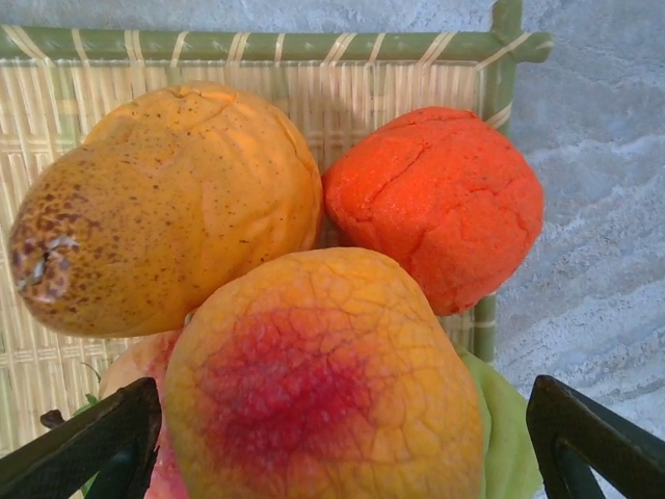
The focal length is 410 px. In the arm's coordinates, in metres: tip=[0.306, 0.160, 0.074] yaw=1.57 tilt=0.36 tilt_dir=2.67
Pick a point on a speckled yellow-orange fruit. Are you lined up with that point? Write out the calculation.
Speckled yellow-orange fruit: pixel (166, 208)
Spot straight below the gripper: (345, 398)
Error right in the image ≈ -0.034 m
Error up in the image ≈ 0.045 m
Image right, in the arm's axes = (cos(yaw), sin(yaw)) = (cos(1.57), sin(1.57)) = (0.001, 1.000)
Image up, in the arm's axes = (-sin(yaw), cos(yaw)) = (-1.000, 0.001)
Move = error right × image right + error up × image up = -0.034 × (0.001, 1.000) + 0.045 × (-1.000, 0.001) = (-0.045, -0.034) m
New position = tip + move = (0.306, 0.160) + (-0.045, -0.034) = (0.261, 0.126) m
Length of the move = √((-0.045)² + (-0.034)²) = 0.056 m
Lined up (within 0.02 m)? 0.056 ≥ 0.02, so no
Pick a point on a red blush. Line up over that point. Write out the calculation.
Red blush: pixel (321, 384)
Spot straight below the gripper: (345, 398)
Error right in the image ≈ -0.007 m
Error up in the image ≈ 0.015 m
Image right, in the arm's axes = (cos(yaw), sin(yaw)) = (cos(1.57), sin(1.57)) = (0.001, 1.000)
Image up, in the arm's axes = (-sin(yaw), cos(yaw)) = (-1.000, 0.001)
Move = error right × image right + error up × image up = -0.007 × (0.001, 1.000) + 0.015 × (-1.000, 0.001) = (-0.015, -0.007) m
New position = tip + move = (0.306, 0.160) + (-0.015, -0.007) = (0.291, 0.153) m
Length of the move = √((-0.015)² + (-0.007)²) = 0.017 m
Lined up to begin with (within 0.02 m)? 0.017 < 0.02, so yes
